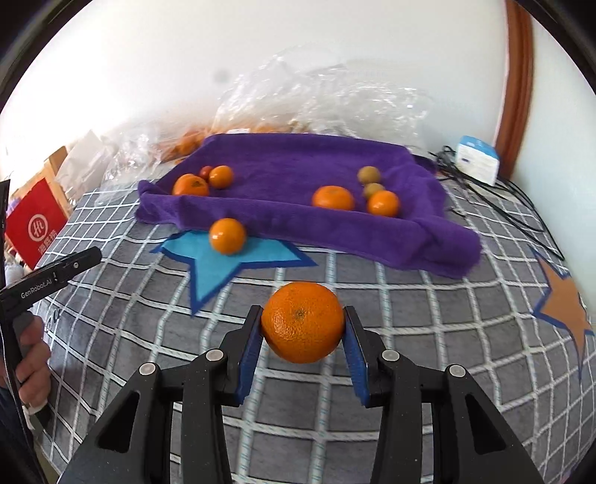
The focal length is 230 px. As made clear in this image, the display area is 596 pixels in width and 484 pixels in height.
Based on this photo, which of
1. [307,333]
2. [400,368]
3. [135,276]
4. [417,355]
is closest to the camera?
[400,368]

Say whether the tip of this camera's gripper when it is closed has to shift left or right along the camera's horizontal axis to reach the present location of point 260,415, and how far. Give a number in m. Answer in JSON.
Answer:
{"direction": "left", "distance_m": 0.026}

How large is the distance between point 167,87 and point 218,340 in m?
0.62

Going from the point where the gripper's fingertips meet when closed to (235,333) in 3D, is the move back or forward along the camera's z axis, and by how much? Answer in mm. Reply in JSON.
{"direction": "back", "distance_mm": 39}

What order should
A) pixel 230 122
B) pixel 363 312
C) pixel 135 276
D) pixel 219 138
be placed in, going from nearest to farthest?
pixel 363 312
pixel 135 276
pixel 219 138
pixel 230 122

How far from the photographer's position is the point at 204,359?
72 millimetres

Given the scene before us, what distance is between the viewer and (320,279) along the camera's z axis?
186 millimetres

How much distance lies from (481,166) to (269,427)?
0.48m

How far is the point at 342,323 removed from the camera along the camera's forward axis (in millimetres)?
105

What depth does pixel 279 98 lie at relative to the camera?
0.39 metres

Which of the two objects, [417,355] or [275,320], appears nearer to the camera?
[275,320]

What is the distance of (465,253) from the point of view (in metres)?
0.16

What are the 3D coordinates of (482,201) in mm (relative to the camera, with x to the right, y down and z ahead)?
(286, -83, 274)

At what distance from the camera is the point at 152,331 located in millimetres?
148

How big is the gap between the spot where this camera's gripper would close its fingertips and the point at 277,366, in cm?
4.1

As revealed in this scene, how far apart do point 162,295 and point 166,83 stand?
56.4 cm

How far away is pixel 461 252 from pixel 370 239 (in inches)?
3.21

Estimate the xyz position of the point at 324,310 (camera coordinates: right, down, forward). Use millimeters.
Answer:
(10, 26, 103)

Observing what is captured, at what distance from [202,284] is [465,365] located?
222 mm

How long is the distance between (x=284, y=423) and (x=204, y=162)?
0.35 m

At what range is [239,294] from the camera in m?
0.18

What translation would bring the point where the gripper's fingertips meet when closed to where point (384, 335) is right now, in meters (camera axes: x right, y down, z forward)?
(0.057, 0.022, 0.019)

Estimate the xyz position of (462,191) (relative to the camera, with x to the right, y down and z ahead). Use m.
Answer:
(0.248, -0.096, 0.283)

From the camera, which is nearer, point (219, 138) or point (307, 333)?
point (307, 333)

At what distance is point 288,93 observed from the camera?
1.246 feet

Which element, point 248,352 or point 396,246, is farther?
point 396,246

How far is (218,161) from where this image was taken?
1.095 feet
